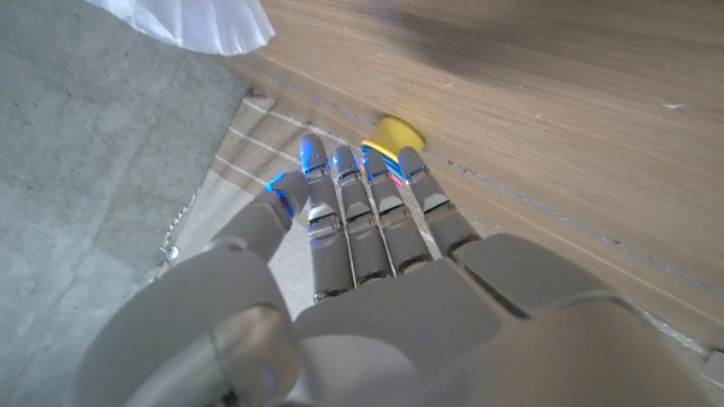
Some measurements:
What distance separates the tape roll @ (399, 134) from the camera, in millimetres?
~351 mm

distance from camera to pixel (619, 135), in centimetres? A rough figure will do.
~16 cm

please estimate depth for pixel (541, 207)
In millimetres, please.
~329 mm

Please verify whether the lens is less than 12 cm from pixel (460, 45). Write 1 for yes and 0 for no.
0

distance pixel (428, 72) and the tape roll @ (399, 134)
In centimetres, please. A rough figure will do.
~13 cm

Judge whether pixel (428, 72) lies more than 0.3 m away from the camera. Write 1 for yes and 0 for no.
0

